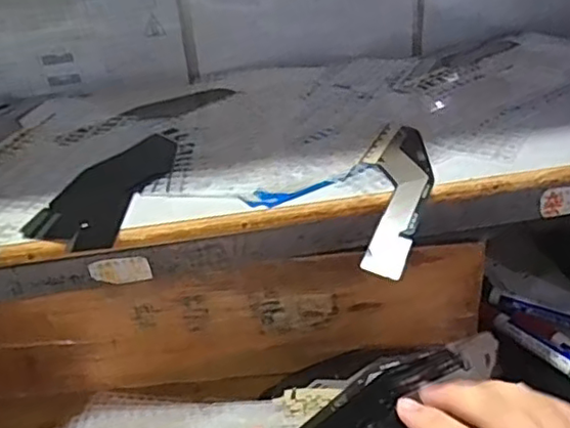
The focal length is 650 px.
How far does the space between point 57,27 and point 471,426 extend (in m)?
0.497

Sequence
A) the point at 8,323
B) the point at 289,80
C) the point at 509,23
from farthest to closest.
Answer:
the point at 509,23 → the point at 289,80 → the point at 8,323

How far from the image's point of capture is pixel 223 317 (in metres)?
0.510

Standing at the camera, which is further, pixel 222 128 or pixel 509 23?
pixel 509 23

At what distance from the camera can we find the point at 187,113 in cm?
52.7

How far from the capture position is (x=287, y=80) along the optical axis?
571mm

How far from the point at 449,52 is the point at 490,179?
0.230m

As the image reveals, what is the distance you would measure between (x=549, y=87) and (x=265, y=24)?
0.263 metres

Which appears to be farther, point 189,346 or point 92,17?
point 92,17

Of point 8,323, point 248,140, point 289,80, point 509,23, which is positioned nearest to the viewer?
point 248,140

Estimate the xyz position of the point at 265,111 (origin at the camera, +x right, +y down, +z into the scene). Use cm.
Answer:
(-1.5, -8.1, 51.2)

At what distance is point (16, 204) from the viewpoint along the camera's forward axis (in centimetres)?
42.5

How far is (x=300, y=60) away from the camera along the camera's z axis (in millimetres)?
635

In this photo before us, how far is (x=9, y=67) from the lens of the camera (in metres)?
0.612

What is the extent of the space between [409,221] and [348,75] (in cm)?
23.7

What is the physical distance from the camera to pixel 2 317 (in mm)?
507

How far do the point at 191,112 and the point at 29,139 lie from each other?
0.129m

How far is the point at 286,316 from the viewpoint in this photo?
513 millimetres

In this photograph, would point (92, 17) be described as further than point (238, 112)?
Yes

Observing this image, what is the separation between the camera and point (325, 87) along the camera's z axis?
55.3 centimetres

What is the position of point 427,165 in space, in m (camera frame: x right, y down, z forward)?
(0.092, -0.031, 0.417)

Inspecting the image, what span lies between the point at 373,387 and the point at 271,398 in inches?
5.22

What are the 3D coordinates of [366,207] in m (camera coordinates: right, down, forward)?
(0.050, -0.004, 0.396)
